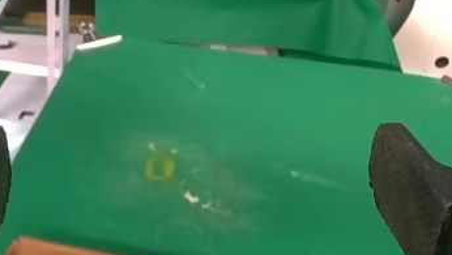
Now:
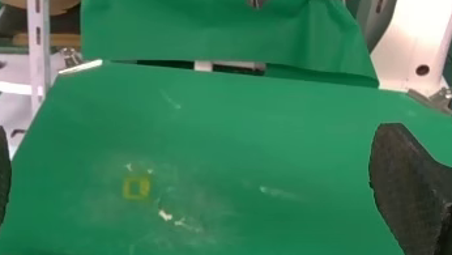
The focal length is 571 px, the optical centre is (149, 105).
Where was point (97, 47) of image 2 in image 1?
[113, 27]
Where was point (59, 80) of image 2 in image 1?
[77, 55]
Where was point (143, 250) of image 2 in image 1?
[168, 233]
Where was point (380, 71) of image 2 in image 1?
[403, 59]
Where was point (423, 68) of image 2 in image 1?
[443, 60]
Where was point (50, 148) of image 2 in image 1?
[67, 126]
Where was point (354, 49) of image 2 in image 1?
[377, 35]
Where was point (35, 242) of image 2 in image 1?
[54, 222]
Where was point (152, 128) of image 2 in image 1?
[175, 107]
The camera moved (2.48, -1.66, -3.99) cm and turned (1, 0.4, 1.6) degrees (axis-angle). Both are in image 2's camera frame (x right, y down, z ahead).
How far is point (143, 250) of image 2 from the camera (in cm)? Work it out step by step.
Match in image 1: (168, 233)
Lens distortion: small
Without the rotation = (168, 233) rotated by (-1, -0.4, -1.6) degrees = (168, 243)
Disparity in x = 168 - 143 = 25 px
Pixels from centre = 168 - 149 = 19 px
Depth = (focal length · move right - pixels from centre · move ahead) / disparity = (571 · 2.48 - 19 · (-3.99)) / 25 = (1416.08 - (-75.81)) / 25 = 1491.89 / 25 = 59.7 cm
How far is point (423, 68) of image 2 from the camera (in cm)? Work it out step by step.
Match in image 1: (443, 60)
Lens distortion: small
Without the rotation = (443, 60) rotated by (-1, -0.4, -1.6) degrees = (436, 62)
Disparity in x = 436 - 423 = 13 px
Pixels from centre = 436 - 149 = 287 px
Depth = (focal length · move right - pixels from centre · move ahead) / disparity = (571 · 2.48 - 287 · (-3.99)) / 13 = (1416.08 - (-1145.13)) / 13 = 2561.21 / 13 = 197.0 cm
